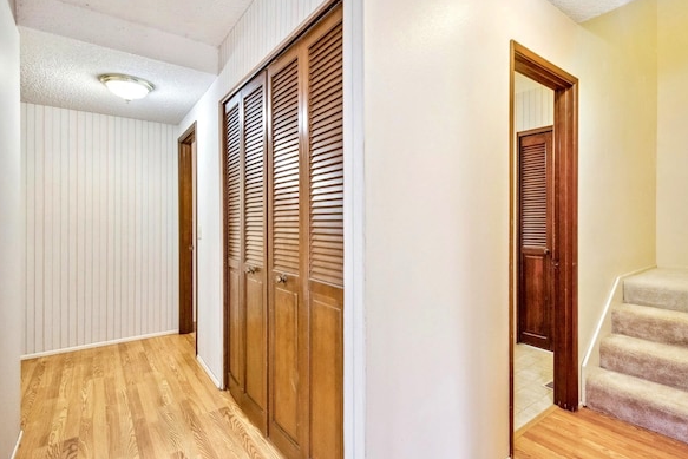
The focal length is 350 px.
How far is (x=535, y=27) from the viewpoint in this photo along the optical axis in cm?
189

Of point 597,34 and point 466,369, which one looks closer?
point 466,369

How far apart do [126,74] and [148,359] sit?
8.13 feet

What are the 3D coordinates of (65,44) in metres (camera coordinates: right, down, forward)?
(-1.76, -1.18, 2.28)

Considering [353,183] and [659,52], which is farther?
[659,52]

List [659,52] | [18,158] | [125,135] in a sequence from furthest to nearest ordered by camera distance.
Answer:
[125,135] → [659,52] → [18,158]

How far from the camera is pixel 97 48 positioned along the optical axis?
2338mm

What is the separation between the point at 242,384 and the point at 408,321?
1549 millimetres

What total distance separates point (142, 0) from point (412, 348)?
7.90 feet

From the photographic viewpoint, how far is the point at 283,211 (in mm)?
1887

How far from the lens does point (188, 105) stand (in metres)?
3.41

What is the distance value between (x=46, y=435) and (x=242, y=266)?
1.47 metres

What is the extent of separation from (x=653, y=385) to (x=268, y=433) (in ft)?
7.63

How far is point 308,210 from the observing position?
165cm

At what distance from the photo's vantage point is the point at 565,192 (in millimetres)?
2145

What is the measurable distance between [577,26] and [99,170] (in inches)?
172

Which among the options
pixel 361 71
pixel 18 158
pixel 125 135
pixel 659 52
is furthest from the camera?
pixel 125 135

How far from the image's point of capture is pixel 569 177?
2.15m

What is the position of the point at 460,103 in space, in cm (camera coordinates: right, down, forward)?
(51, -55, 152)

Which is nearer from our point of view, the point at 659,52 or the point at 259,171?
the point at 259,171

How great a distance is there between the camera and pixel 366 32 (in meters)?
1.23

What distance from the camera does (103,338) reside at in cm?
380

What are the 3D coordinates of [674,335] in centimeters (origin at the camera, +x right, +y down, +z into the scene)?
(214, 69, 224)
